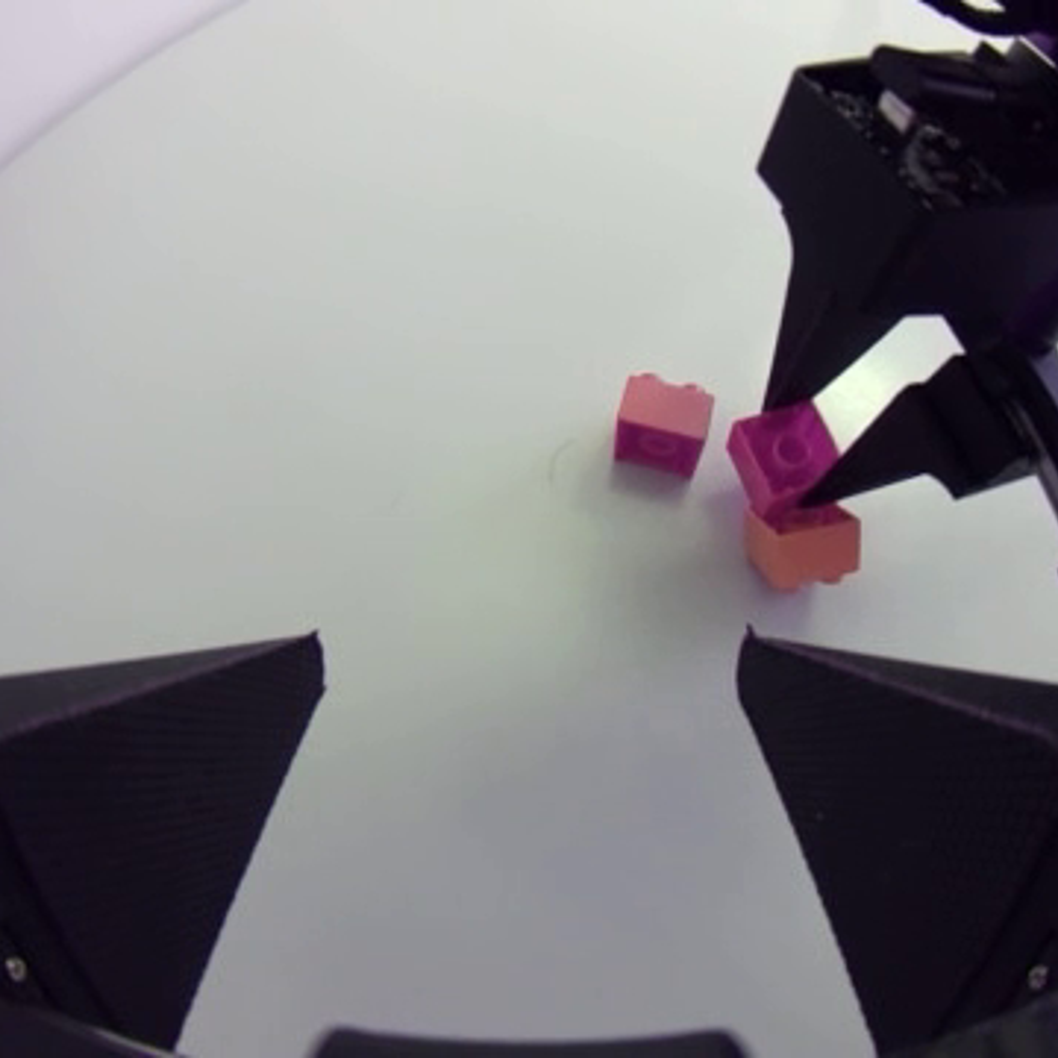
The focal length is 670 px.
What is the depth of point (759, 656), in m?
0.103
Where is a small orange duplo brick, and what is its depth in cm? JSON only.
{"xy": [806, 548], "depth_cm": 20.0}
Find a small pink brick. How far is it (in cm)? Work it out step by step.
Pixel: (662, 421)
Opposite edges: (618, 413), (706, 435)
Span in pixels = sqrt((706 - 618)^2 + (435 - 413)^2) = 91 px
True span: about 3.1 cm
Distance from the camera = focal length * true span / span in pixels = 670 * 3.1 / 91 = 22.8 cm
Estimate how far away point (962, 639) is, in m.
0.212
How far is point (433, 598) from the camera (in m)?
0.237
